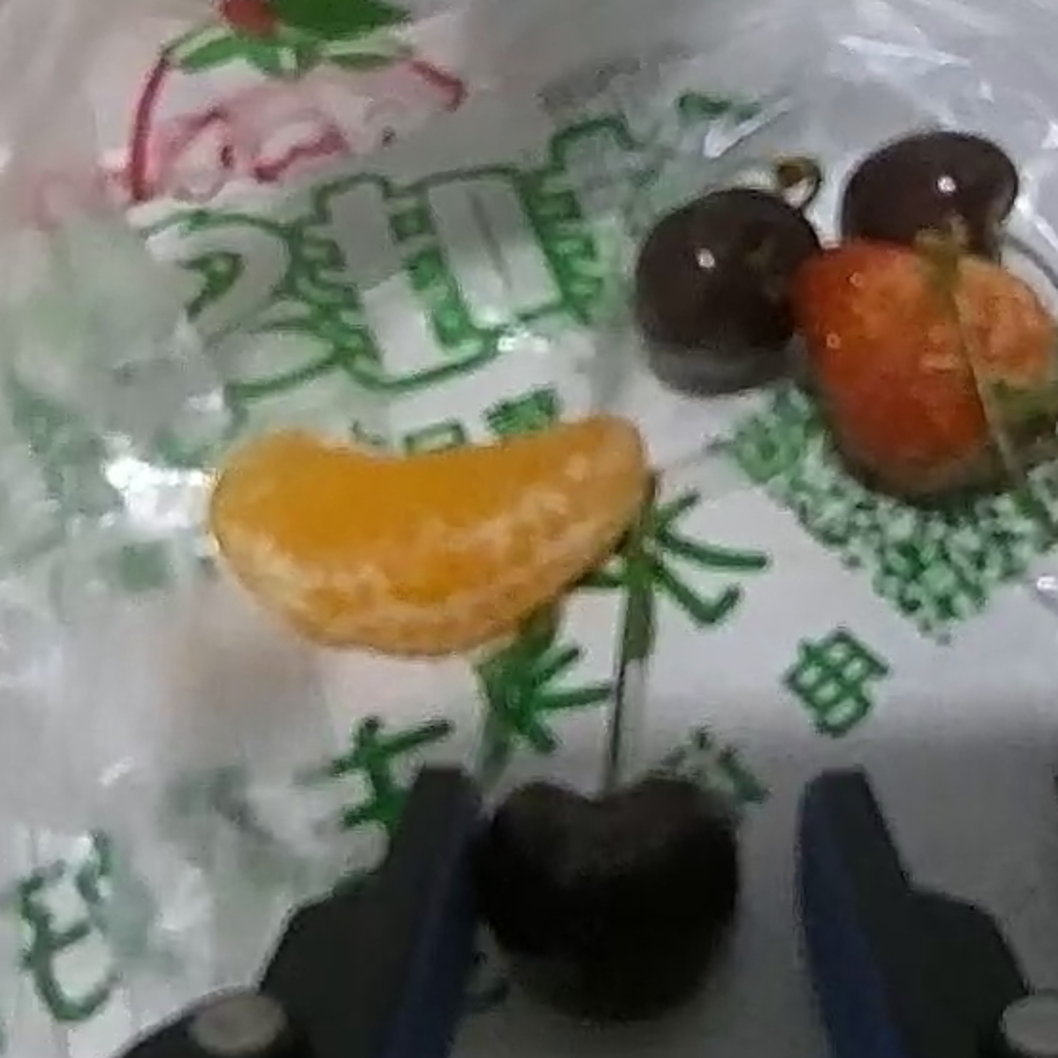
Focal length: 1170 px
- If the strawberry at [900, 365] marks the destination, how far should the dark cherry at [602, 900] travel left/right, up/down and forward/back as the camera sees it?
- right by 3.4 cm / up by 5.4 cm / forward by 2.8 cm
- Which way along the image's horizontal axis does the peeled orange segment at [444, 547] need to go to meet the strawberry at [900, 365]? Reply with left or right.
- right
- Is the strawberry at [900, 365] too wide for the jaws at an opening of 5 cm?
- no
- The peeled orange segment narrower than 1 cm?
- no
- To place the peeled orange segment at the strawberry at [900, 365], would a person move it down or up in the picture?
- up
